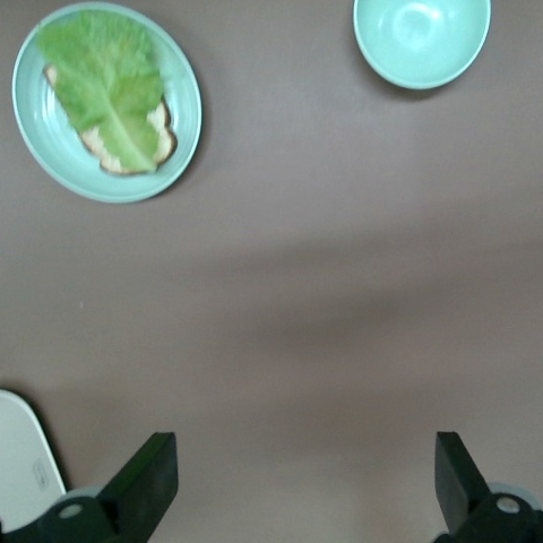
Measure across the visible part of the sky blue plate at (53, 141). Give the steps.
Real size ≈ 20.2 cm
Edges: (14, 102), (200, 102)
Apparent size = 200 - 14 = 186 px
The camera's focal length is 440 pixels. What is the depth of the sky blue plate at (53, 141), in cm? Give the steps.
Depth = focal length × real size / apparent size = 440 × 20.2 / 186 = 47.8 cm
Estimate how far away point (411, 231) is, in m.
0.532
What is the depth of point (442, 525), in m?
0.643
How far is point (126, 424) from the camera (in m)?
0.592
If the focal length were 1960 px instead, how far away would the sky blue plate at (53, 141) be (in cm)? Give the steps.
Depth = focal length × real size / apparent size = 1960 × 20.2 / 186 = 212.9 cm
